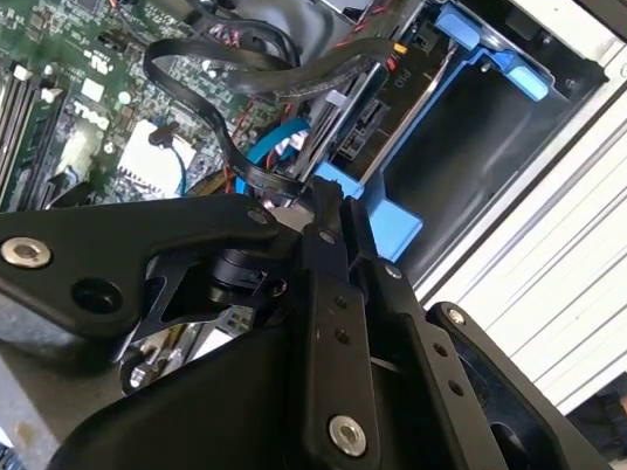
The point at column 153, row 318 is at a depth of 10 centimeters.
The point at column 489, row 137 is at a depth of 22 centimeters.
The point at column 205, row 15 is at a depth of 29 centimeters.
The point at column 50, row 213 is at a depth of 8 centimeters.
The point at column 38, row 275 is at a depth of 7 centimeters.
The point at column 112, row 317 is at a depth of 7 centimeters.
